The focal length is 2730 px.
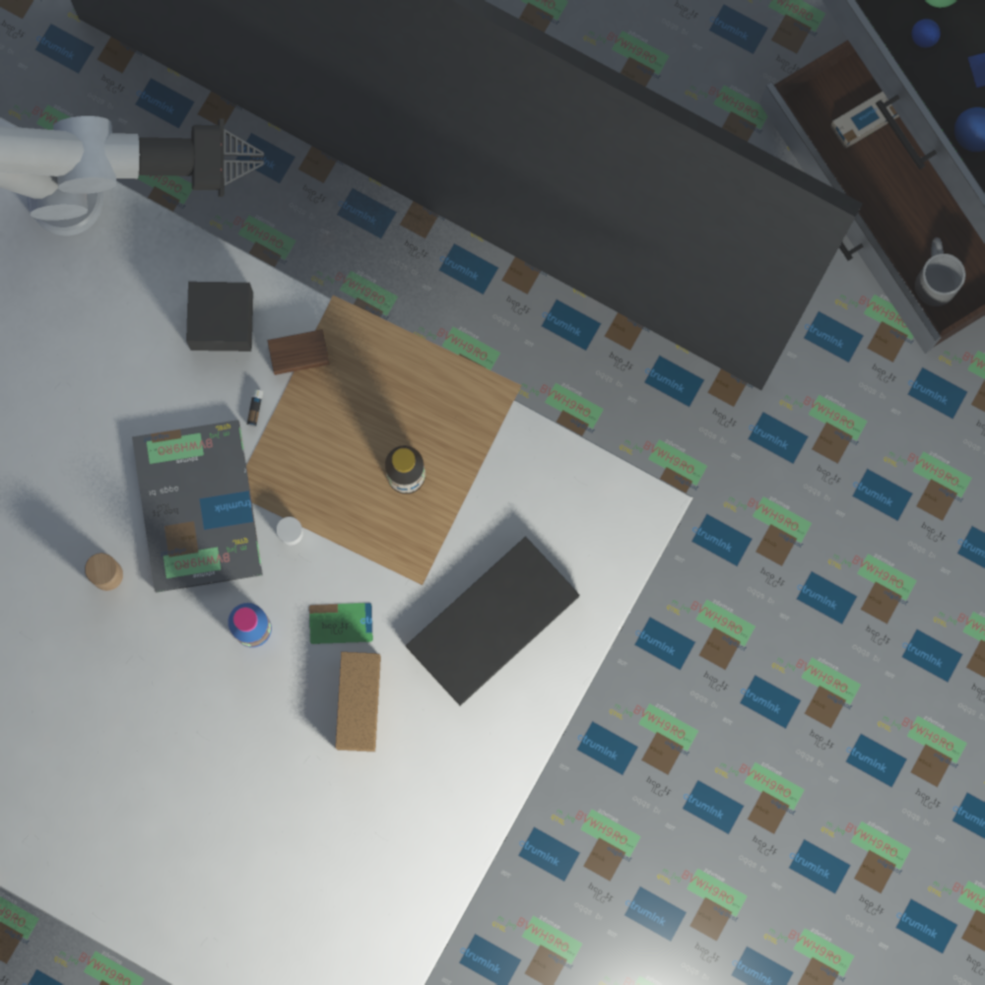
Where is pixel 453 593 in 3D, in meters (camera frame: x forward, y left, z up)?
(3.720, 0.053, -0.138)

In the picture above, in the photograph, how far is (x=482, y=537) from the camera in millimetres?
3732

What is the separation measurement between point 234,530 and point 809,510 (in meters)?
1.204

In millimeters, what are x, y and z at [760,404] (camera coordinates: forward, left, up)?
(4567, -449, 148)

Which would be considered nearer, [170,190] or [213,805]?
[213,805]

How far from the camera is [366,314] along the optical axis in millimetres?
3779

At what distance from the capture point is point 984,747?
4481 mm

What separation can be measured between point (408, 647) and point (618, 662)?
0.884m

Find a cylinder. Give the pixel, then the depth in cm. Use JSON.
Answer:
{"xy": [103, 571], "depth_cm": 365.8}

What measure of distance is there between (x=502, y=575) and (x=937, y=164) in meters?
0.994

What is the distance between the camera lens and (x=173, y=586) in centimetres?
370.4

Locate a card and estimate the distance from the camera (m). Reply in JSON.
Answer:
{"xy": [341, 623], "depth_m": 3.713}

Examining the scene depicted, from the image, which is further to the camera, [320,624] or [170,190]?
[170,190]

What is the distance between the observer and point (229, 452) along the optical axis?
12.247 ft

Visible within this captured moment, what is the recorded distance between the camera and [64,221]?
3762mm

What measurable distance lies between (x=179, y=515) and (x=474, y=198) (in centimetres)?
91.9

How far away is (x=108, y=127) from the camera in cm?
364.5

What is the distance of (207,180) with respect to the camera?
3.664 meters
